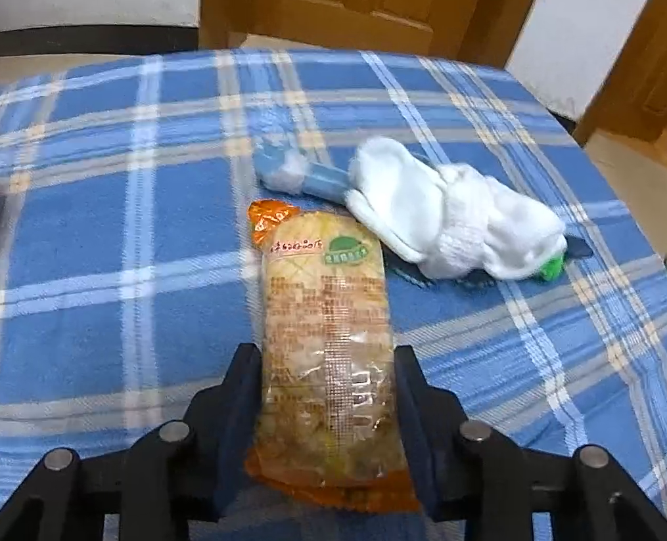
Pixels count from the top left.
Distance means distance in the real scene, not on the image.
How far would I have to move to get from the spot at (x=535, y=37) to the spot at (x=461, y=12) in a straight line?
29.1 cm
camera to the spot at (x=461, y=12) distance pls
111.9 cm
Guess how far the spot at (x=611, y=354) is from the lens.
15.5 cm
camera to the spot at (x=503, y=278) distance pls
13.3 cm
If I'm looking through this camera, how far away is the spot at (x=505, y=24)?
94.7 cm
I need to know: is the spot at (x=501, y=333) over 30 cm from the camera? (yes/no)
No
